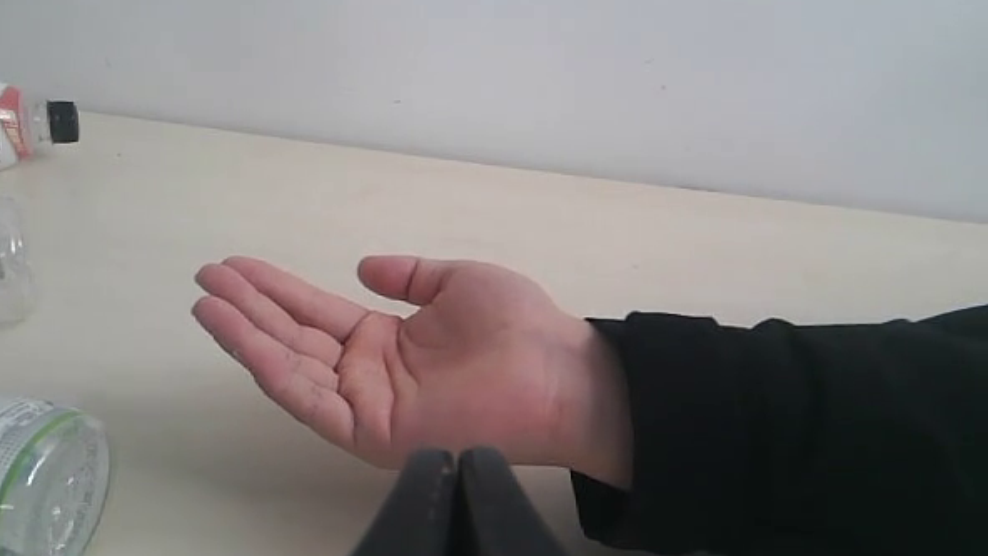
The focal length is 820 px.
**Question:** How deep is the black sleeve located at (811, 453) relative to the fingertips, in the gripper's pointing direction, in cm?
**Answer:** 12.3 cm

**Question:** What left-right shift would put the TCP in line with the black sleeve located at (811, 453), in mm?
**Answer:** 113 mm to the right

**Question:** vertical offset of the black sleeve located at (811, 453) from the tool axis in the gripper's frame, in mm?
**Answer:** 69 mm down

